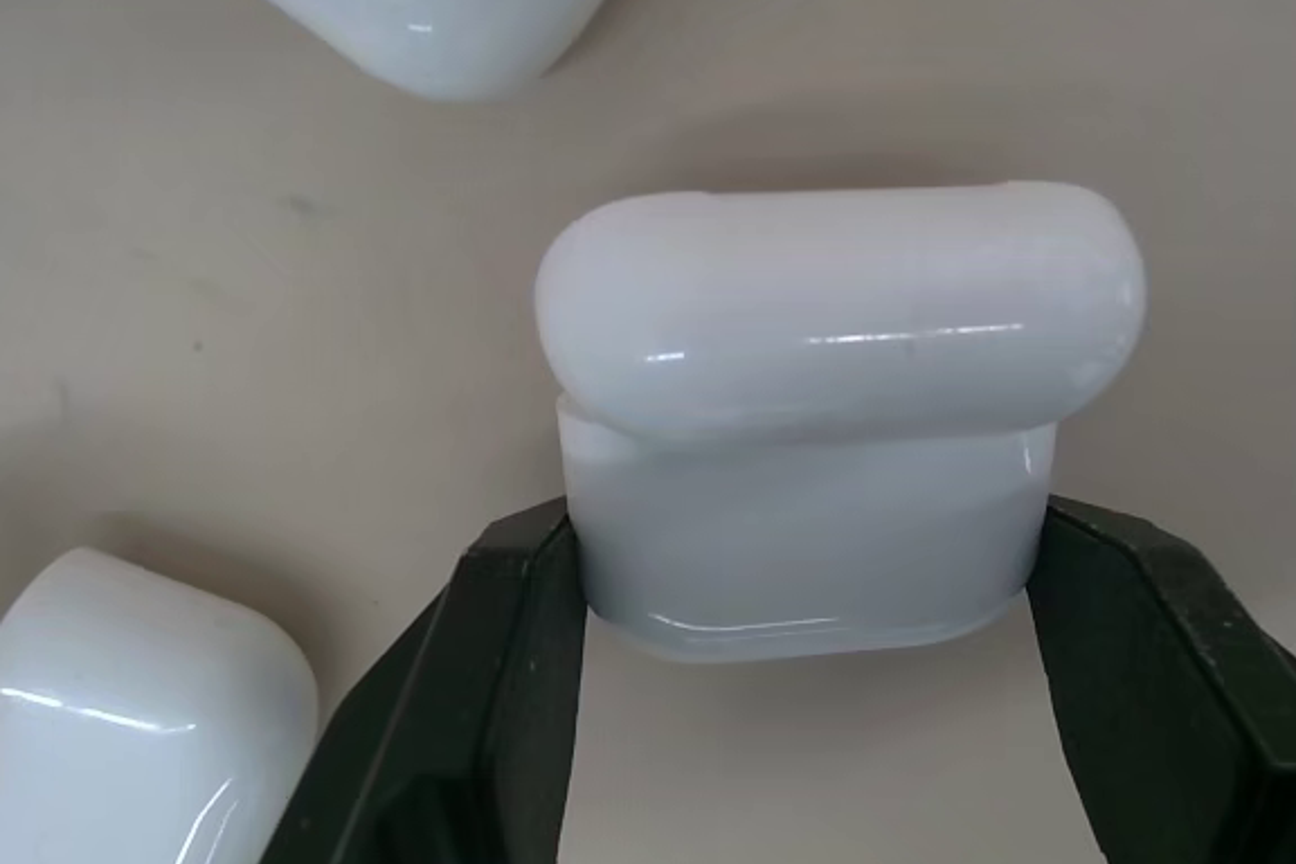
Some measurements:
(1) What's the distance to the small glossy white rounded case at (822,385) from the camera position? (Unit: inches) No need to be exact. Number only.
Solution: 3
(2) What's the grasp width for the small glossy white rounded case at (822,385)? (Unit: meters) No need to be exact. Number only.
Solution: 0.05
